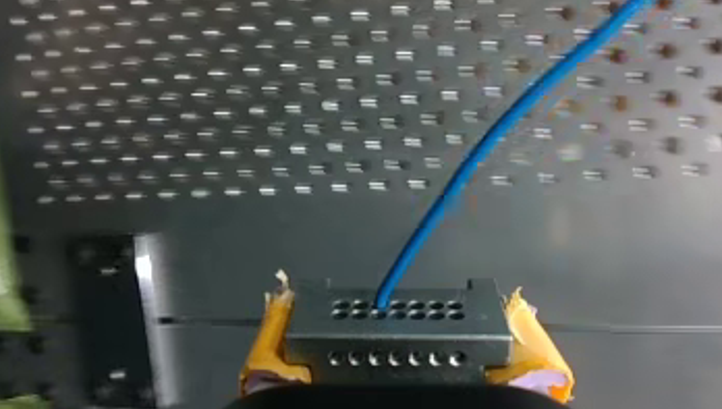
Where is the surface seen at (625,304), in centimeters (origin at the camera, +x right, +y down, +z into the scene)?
(11.8, 4.5, 27.4)

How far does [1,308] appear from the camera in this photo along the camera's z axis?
384 millimetres

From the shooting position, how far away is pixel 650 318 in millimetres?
271

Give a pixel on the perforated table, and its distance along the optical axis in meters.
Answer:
(204, 88), 0.331 meters

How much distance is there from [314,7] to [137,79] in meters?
0.106

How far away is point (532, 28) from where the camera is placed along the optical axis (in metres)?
0.277

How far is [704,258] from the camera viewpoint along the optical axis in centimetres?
26.3

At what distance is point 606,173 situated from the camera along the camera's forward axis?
0.893 ft

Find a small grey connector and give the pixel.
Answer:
(393, 339)

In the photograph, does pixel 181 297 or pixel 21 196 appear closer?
pixel 181 297

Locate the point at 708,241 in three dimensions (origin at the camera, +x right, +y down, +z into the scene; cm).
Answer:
(14.8, 1.6, 26.1)

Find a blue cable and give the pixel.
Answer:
(486,142)

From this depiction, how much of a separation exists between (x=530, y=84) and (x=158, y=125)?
194 millimetres

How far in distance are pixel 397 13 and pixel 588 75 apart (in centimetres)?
9.2

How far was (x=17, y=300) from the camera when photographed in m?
0.381

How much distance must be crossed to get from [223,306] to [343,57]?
0.480 ft

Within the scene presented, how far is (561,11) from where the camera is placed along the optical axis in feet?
0.896

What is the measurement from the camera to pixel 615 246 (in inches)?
10.77

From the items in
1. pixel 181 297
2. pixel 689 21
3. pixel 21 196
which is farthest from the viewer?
pixel 21 196

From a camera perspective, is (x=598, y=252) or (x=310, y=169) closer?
(x=598, y=252)
